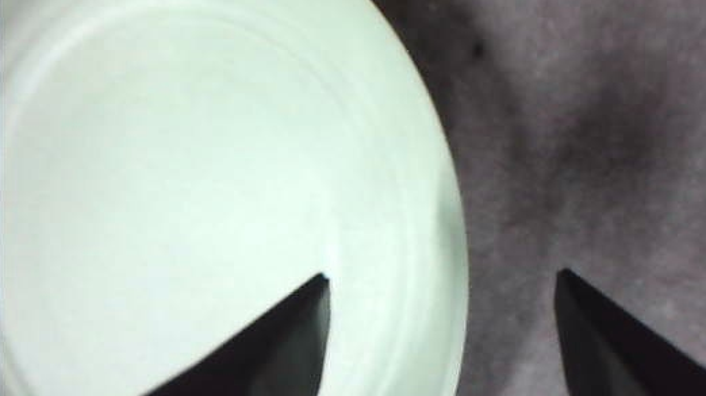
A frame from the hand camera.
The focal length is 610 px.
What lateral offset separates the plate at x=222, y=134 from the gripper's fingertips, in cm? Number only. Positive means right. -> -6.5
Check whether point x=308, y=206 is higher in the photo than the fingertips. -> Yep
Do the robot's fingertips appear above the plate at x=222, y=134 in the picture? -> Nope
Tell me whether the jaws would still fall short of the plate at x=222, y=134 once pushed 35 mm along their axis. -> Yep
